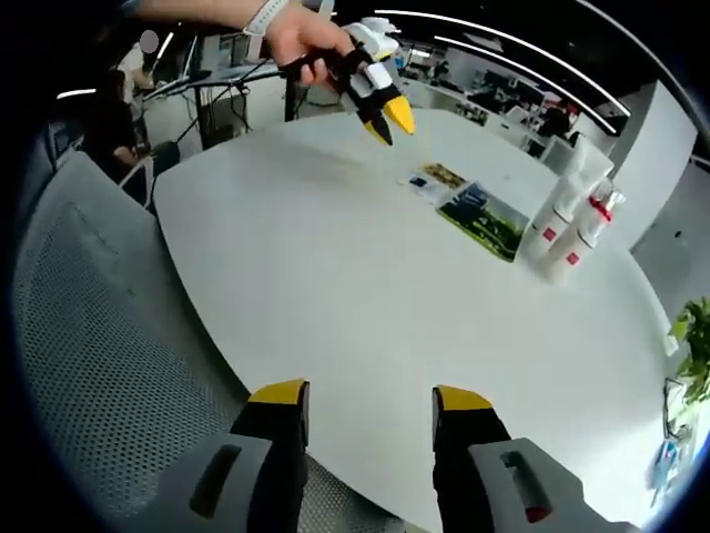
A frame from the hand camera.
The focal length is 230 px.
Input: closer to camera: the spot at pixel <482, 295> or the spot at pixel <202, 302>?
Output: The spot at pixel <202, 302>.
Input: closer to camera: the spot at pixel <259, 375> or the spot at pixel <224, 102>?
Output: The spot at pixel <259, 375>.
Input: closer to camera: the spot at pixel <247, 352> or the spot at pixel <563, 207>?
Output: The spot at pixel <247, 352>.
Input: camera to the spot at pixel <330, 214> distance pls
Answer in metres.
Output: Around 0.241 meters.
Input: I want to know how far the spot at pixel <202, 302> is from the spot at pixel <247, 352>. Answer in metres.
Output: Around 0.062 meters.
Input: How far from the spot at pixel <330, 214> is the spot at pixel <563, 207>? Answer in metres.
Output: Around 0.273 meters.
